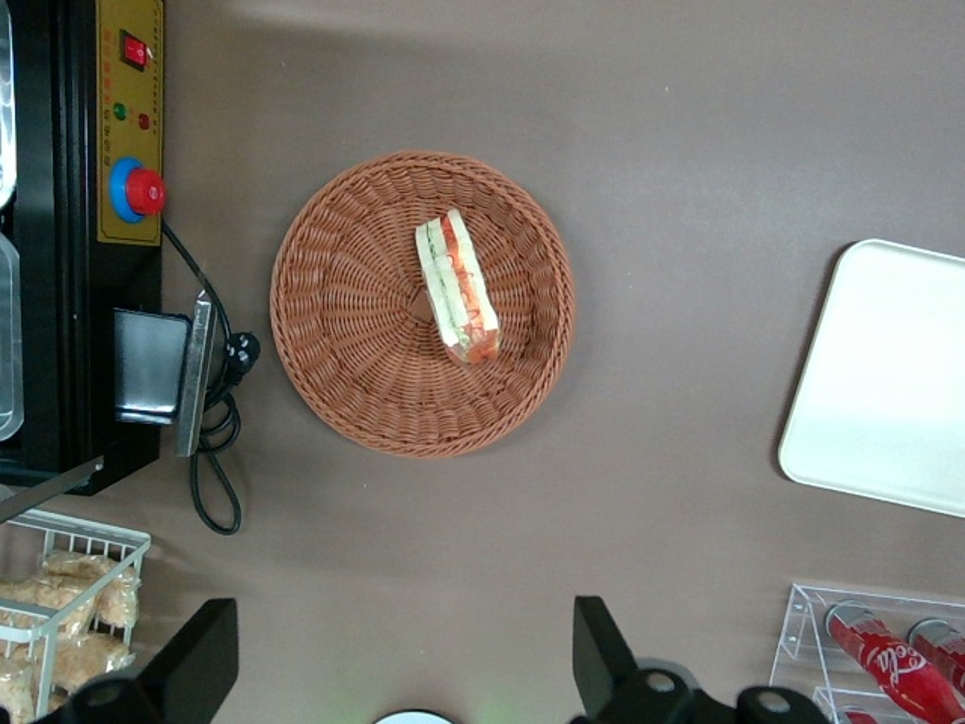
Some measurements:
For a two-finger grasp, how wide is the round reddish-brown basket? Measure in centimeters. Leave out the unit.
29.2

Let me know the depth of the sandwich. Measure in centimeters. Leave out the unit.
51.1

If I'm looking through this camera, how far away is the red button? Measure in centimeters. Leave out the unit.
51.6

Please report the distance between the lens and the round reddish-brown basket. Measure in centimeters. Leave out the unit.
60.4

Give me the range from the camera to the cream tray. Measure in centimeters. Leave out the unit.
61.7

